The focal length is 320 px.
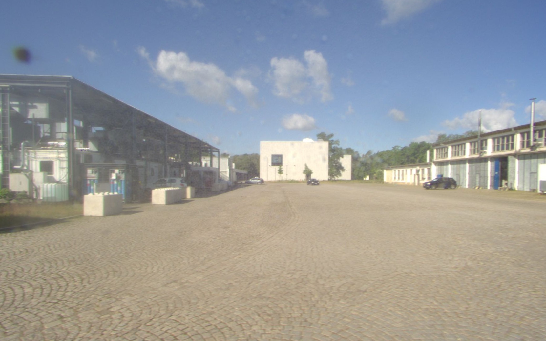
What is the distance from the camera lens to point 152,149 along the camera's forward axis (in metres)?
35.9

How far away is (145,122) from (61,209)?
74.1 ft

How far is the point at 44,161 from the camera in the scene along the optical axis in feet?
66.5

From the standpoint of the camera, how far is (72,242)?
7.52 m

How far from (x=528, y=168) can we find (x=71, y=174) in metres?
45.1

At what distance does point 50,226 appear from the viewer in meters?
9.86

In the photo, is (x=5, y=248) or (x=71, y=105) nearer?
(x=5, y=248)

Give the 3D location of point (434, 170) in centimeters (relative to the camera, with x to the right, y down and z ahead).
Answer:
(2932, 16, 5906)

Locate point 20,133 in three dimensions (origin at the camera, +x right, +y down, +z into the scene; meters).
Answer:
(-15.52, -2.17, 19.58)

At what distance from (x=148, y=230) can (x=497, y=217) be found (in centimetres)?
1298

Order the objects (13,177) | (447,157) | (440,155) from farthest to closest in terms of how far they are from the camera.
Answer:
(440,155) > (447,157) > (13,177)

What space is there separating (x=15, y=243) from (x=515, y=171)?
4726 centimetres

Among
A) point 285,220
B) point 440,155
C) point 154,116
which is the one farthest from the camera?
point 440,155

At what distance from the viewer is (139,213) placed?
13.6m

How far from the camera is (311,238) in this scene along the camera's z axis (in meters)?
8.37

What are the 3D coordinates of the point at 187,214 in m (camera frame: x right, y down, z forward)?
(-3.73, 1.85, 13.82)

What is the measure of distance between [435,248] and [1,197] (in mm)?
21906

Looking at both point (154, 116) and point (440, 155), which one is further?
point (440, 155)

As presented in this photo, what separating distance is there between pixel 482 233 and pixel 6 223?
14.0m

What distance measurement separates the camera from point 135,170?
1976 cm

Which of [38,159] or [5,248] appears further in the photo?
[38,159]

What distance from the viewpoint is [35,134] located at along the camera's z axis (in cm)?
1886

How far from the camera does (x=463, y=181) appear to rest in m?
50.4
